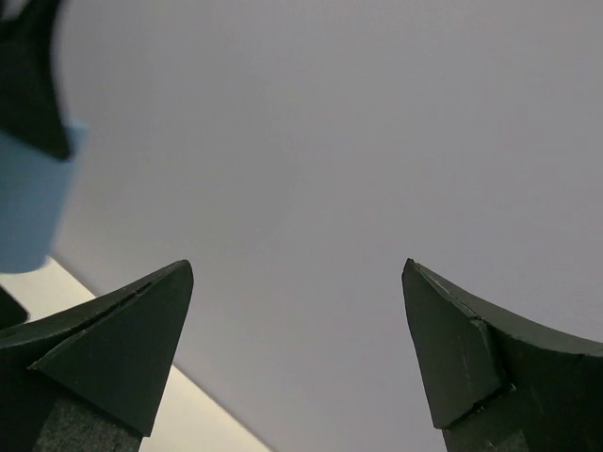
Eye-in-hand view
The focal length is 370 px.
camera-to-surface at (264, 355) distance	676 mm
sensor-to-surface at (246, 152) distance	646 mm
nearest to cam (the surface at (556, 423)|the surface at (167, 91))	The surface at (556, 423)
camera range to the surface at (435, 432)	647 mm
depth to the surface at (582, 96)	557 mm
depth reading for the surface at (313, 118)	624 mm
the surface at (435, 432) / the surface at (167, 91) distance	770 mm
